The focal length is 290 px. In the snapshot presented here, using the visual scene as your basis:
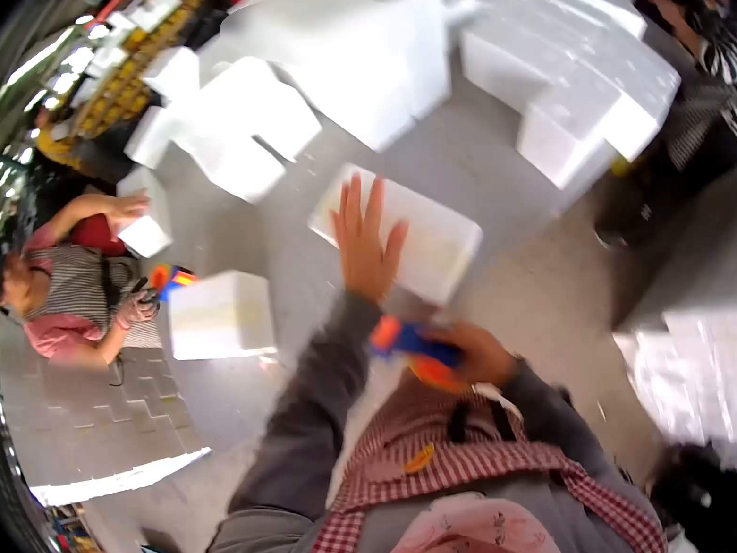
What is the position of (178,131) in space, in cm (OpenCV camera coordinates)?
(-54.8, -41.0, 62.1)

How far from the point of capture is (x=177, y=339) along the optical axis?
1.678 ft

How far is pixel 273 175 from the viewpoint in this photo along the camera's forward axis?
0.62 m

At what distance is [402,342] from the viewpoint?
432 mm

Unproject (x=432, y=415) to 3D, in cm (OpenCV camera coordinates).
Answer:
(12.6, 27.8, 52.4)

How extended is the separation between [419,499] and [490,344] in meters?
0.23

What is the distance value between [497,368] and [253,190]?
598 millimetres

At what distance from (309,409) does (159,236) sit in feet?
2.38

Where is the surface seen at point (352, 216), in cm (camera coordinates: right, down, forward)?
(-1.9, -7.2, 34.6)

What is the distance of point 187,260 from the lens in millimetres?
712

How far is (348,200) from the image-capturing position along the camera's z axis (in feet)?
1.15

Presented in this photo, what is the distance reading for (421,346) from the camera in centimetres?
40.8

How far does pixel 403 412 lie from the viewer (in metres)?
0.58

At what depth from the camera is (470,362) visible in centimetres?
36.2

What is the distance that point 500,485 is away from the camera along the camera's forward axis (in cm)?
18.1
